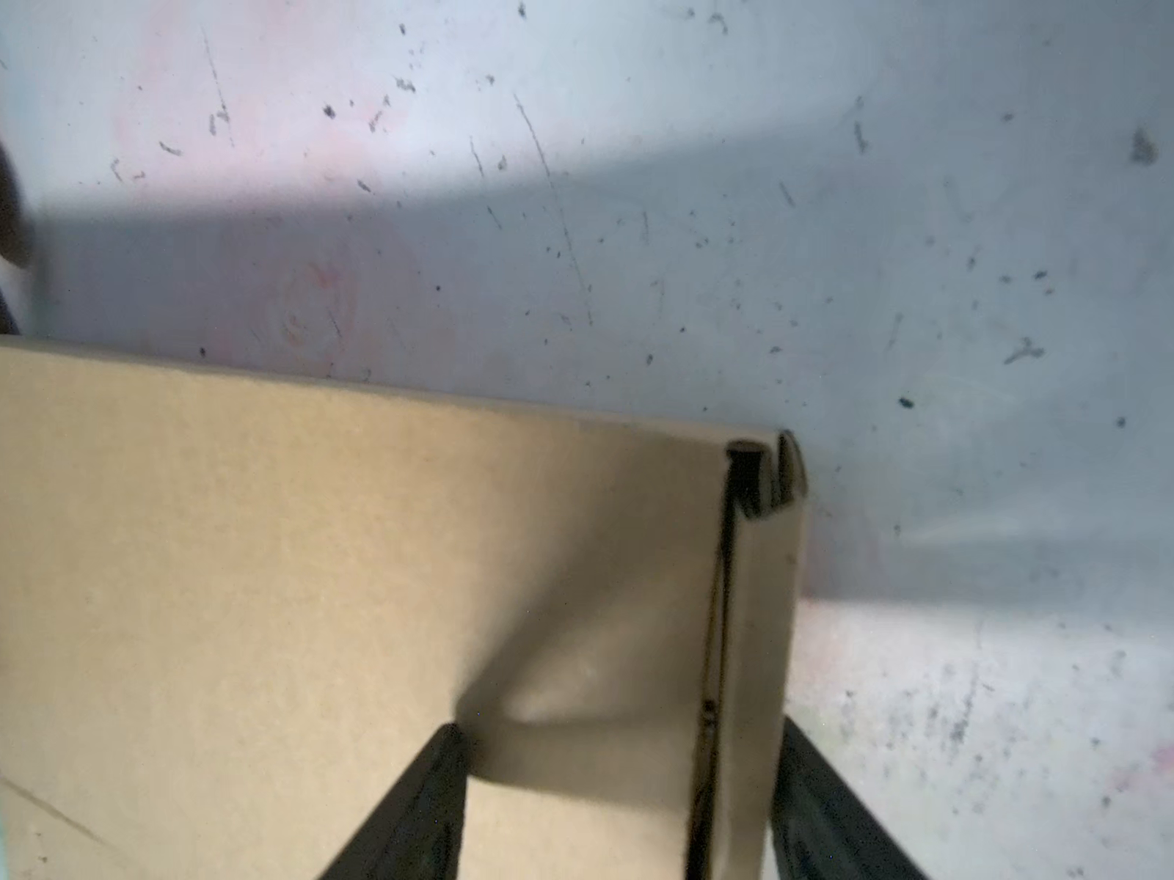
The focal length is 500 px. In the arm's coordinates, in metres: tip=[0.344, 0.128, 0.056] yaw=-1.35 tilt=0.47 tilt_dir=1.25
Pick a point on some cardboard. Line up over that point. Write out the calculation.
Cardboard: pixel (260, 573)
Spot straight below the gripper: (605, 739)
Error right in the image ≈ -0.079 m
Error up in the image ≈ 0.023 m
Image right, in the arm's axes = (cos(yaw), sin(yaw)) = (cos(-1.35), sin(-1.35)) = (0.219, -0.976)
Image up, in the arm's axes = (-sin(yaw), cos(yaw)) = (0.976, 0.219)
Move = error right × image right + error up × image up = -0.079 × (0.219, -0.976) + 0.023 × (0.976, 0.219) = (0.005, 0.082) m
New position = tip + move = (0.344, 0.128) + (0.005, 0.082) = (0.349, 0.210) m
Distance to move = √(0.005² + 0.082²) = 0.082 m
Lined up before the move (within 0.02 m)? 0.082 ≥ 0.02, so no
